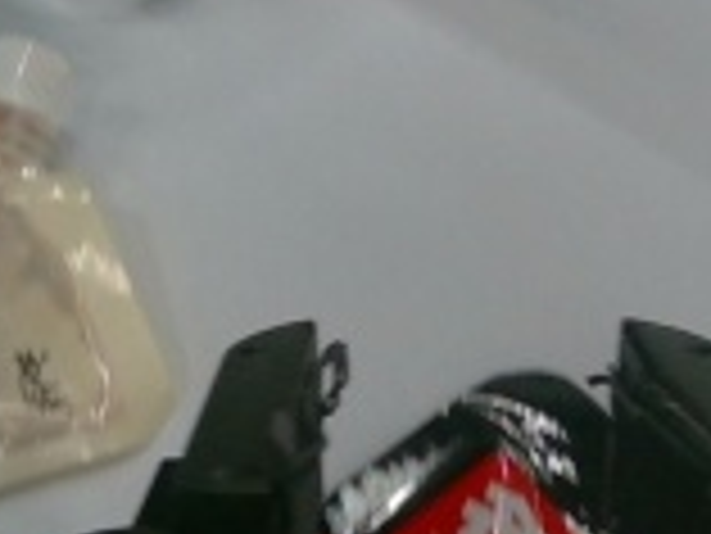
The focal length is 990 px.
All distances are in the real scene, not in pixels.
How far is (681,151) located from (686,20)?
0.05 metres

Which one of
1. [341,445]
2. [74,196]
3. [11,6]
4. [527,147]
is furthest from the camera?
[11,6]

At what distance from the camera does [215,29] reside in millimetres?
261

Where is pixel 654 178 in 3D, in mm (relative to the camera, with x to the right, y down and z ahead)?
(70, -20, 232)

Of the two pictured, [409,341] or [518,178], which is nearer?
[409,341]

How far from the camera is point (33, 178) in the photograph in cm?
21.3

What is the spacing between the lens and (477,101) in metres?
0.25

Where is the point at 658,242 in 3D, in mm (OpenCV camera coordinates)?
(68, -5, 221)

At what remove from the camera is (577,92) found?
0.25 m

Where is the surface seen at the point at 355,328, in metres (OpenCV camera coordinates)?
(0.000, 0.013, 0.209)

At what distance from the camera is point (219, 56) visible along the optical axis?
0.26m

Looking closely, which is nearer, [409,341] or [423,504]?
[423,504]

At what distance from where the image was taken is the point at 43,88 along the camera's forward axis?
0.22 metres

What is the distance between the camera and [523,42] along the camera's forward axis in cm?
25.8

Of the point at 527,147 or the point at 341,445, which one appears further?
the point at 527,147

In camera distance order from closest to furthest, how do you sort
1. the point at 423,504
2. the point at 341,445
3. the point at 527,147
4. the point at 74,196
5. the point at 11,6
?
the point at 423,504
the point at 341,445
the point at 74,196
the point at 527,147
the point at 11,6

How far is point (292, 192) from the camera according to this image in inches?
9.05

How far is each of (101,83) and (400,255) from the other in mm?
90

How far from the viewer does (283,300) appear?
8.38 inches

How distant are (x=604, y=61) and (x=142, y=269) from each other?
5.03 inches

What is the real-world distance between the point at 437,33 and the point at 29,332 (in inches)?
5.07

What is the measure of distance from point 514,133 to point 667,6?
64 millimetres
